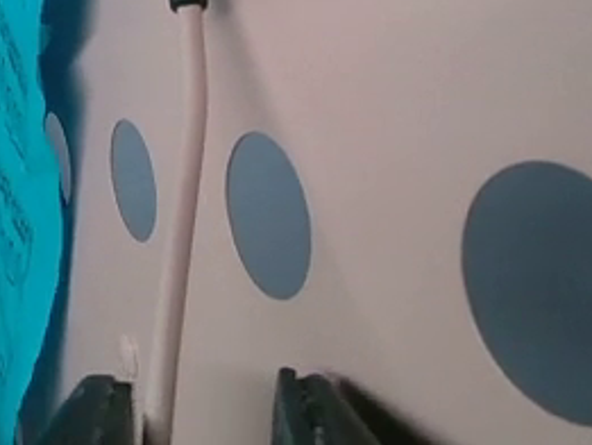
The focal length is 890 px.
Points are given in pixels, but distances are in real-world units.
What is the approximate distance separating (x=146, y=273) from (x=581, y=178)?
3.53 inches

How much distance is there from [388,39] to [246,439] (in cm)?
6.2

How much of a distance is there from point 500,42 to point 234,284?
5.6 cm

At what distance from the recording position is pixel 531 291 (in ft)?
0.231

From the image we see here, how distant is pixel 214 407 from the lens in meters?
0.128

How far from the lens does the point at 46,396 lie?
0.709 ft

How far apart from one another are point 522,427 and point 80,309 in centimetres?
12.2

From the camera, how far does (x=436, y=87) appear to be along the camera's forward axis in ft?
0.246

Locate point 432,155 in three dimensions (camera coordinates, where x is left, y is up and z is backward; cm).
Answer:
(-1.1, 0.6, -7.7)

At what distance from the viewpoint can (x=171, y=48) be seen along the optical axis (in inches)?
4.69

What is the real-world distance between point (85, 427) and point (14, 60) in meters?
0.125

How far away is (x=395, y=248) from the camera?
8.4 centimetres

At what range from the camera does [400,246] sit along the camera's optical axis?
84mm

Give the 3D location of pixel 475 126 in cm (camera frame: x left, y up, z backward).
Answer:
(-1.4, 0.8, -7.2)

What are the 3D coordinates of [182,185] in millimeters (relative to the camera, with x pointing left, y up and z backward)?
(14, 4, -105)

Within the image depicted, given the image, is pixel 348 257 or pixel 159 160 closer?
pixel 348 257

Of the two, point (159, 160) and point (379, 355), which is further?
point (159, 160)

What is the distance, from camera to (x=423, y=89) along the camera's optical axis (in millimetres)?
76

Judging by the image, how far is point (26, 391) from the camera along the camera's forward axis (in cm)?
21.7
